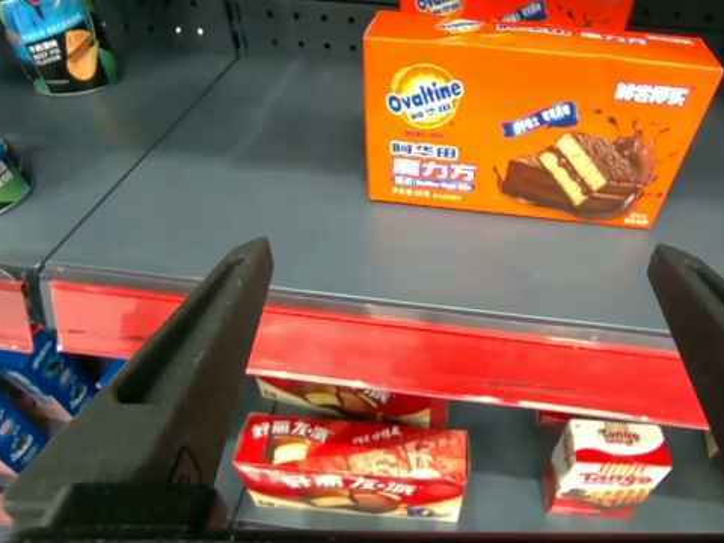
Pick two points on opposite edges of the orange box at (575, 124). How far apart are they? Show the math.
Physical size: about 17.9 cm
Opposite edges: (365, 105), (692, 135)
Size in the image = sqrt((692 - 365)^2 + (135 - 105)^2) = 328 px
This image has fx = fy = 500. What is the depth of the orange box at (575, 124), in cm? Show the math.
Distance = focal length * physical size / size in the image = 500 * 17.9 / 328 = 27.3 cm
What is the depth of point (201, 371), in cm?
8.4
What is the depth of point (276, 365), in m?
0.268
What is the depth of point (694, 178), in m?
0.353
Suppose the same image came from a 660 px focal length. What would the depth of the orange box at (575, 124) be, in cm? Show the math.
Distance = focal length * physical size / size in the image = 660 * 17.9 / 328 = 36.0 cm
